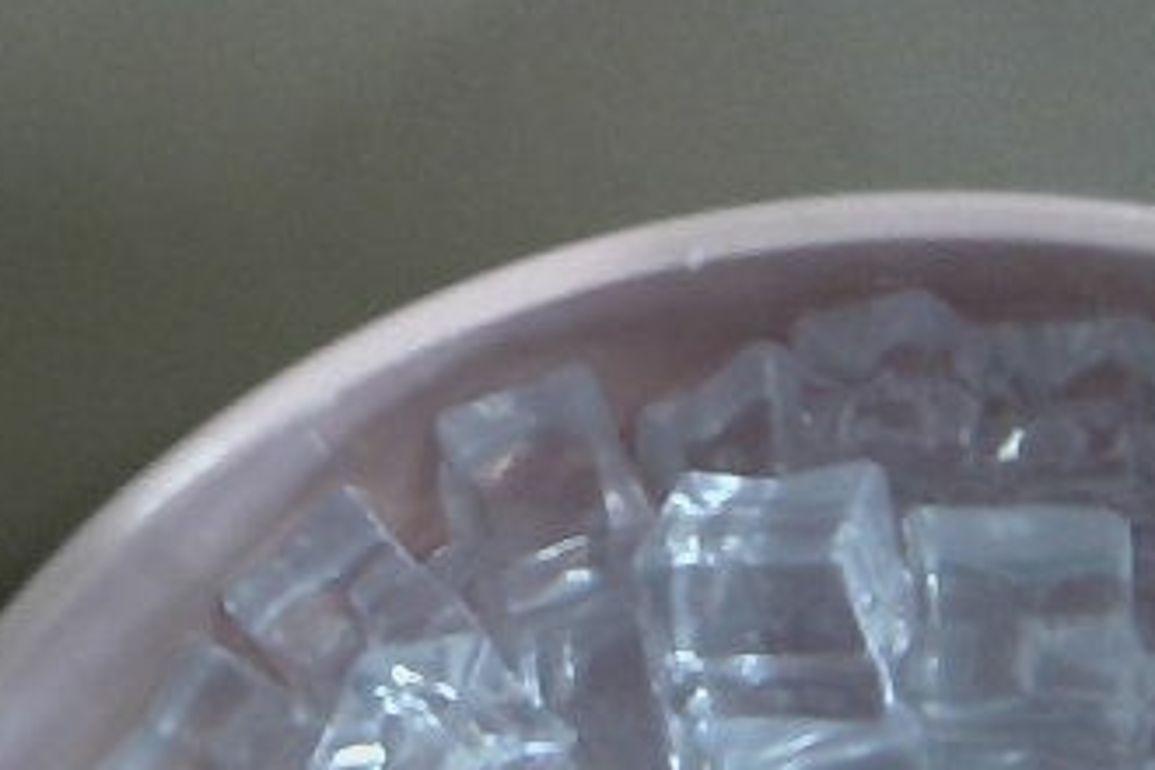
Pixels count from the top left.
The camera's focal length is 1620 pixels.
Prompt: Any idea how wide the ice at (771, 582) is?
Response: 2.8 cm

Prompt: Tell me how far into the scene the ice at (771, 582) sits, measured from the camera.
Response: 17.3 cm

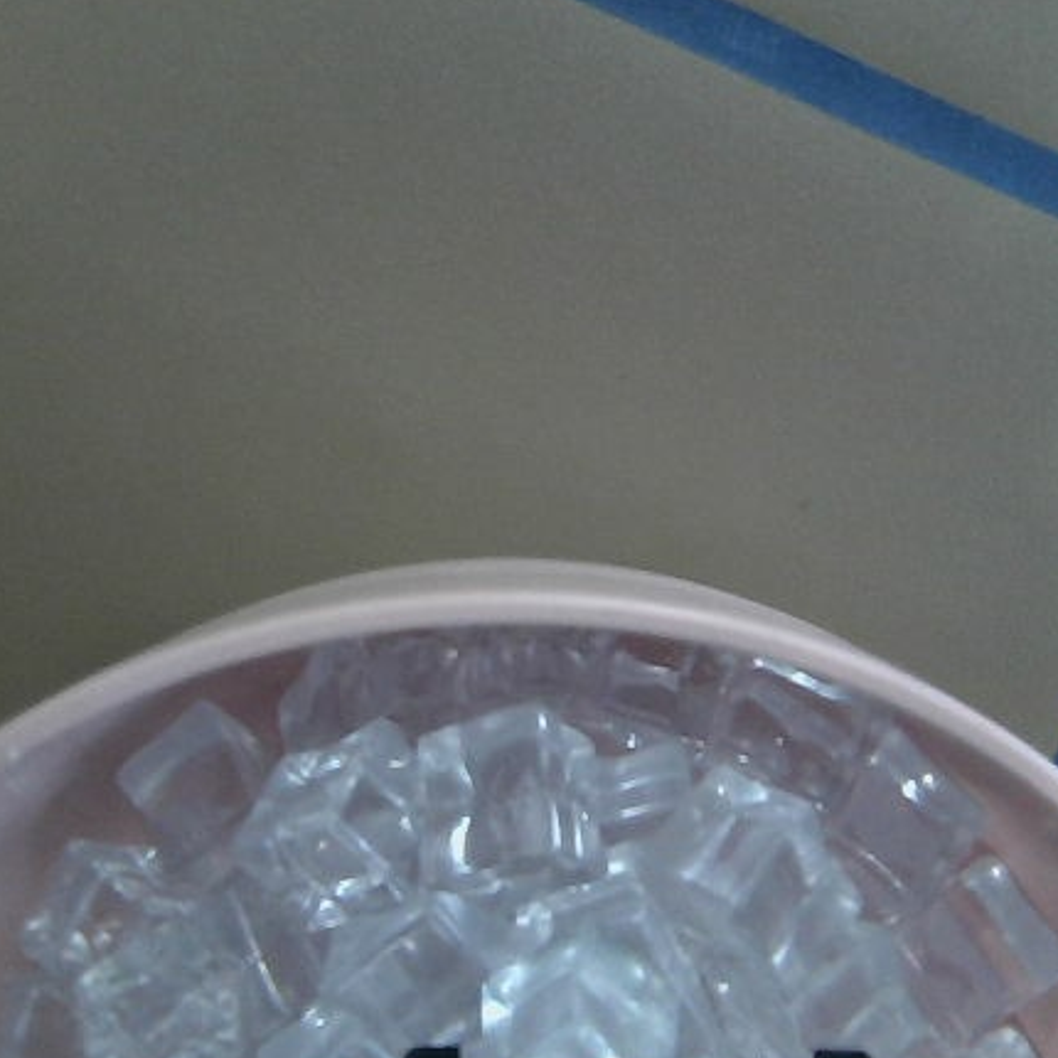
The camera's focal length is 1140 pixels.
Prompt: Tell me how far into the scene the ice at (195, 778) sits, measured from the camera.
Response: 18.6 cm

